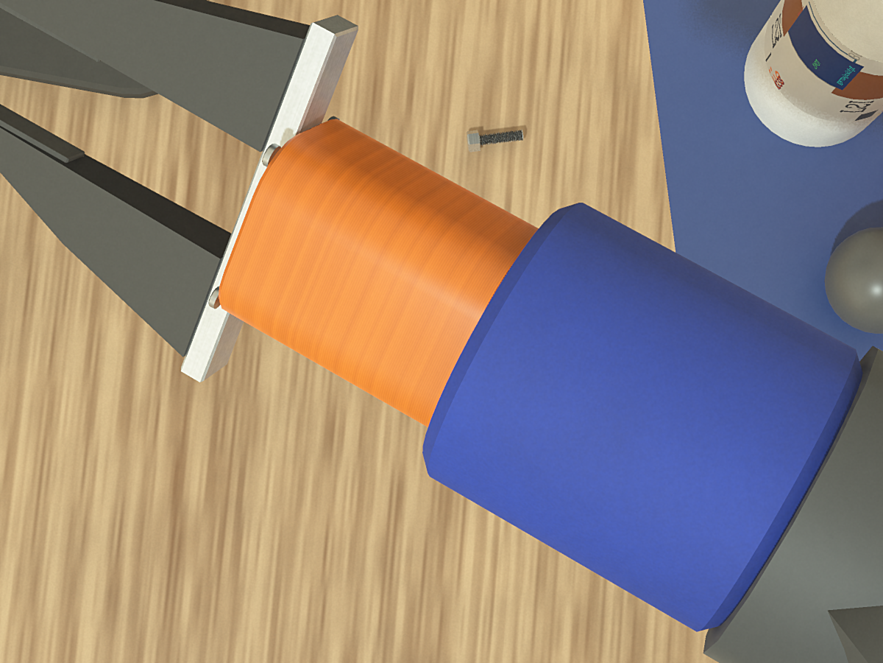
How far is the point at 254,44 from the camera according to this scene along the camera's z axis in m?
0.309

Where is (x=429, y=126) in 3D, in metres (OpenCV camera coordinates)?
(-0.005, -0.086, 0.648)

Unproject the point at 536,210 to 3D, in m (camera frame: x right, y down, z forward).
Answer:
(0.040, -0.051, 0.643)

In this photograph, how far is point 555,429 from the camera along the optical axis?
28.4 cm

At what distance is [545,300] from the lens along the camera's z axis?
286 mm

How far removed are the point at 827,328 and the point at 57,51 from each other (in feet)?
1.115

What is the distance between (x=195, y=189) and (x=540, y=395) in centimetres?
38.6

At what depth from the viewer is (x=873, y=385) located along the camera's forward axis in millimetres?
282

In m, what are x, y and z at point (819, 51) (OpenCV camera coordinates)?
(0.136, -0.101, 0.553)

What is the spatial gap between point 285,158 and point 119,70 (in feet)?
0.150

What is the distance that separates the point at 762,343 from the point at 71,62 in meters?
0.428

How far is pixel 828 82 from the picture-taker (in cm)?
56.9

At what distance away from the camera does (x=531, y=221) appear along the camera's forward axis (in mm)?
643

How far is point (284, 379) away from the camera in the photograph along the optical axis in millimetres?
633

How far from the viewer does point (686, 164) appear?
0.646 meters

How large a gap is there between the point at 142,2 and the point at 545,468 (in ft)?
0.415

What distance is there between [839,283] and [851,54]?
0.107m

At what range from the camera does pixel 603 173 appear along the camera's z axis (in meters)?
0.645
